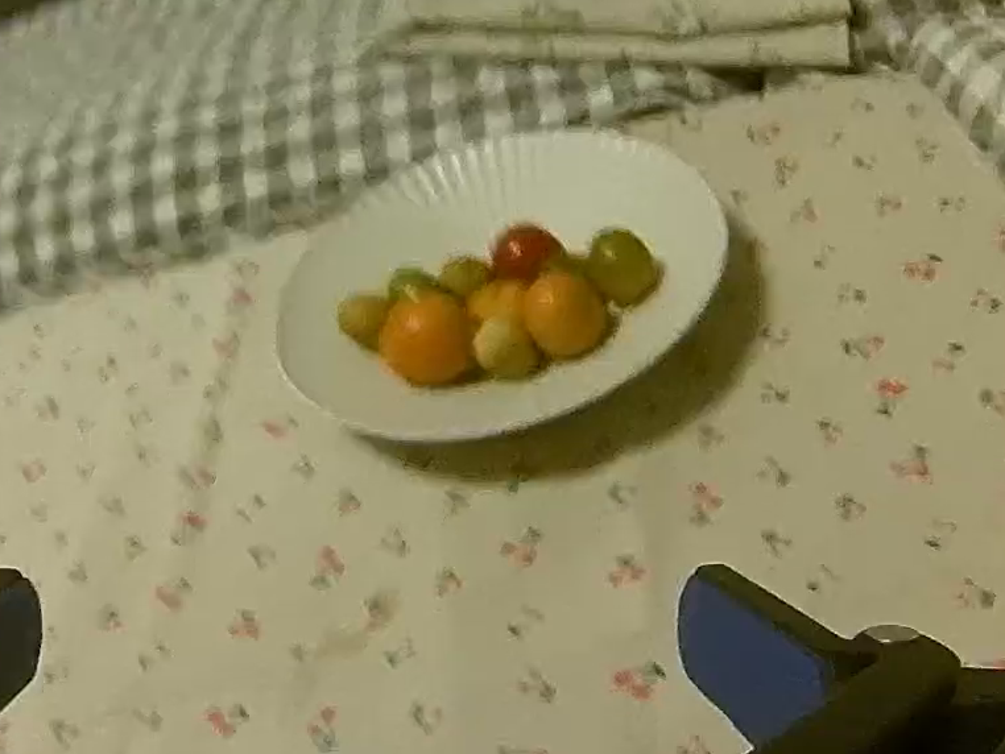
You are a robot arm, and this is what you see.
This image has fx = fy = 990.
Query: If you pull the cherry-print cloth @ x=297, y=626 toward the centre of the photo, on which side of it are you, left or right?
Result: Right.
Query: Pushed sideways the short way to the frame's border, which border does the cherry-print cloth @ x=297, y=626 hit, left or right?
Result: Left.
